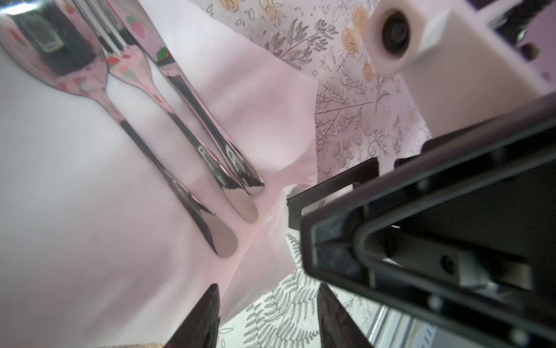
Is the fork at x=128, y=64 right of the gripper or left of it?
left
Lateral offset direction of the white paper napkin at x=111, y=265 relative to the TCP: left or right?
left
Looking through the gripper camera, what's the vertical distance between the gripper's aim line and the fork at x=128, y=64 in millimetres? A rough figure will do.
94 mm up
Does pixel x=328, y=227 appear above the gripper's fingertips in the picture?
yes
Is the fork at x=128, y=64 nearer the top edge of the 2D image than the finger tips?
yes
